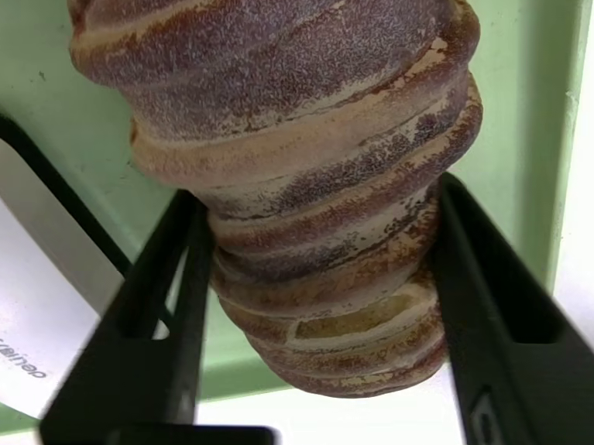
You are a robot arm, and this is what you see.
What distance is the long twisted loaf at (300, 157) from the camera at in cm?
8.5

Say the depth of pixel (418, 315). In cm, please.
12.3

Between pixel (116, 240) and pixel (589, 438), which is at greater depth?
pixel (116, 240)

what depth is pixel (98, 239) at
In cm, please.
15.4

Determine the distance from pixel (98, 239) to pixel (255, 40). In cm, please.
10.4

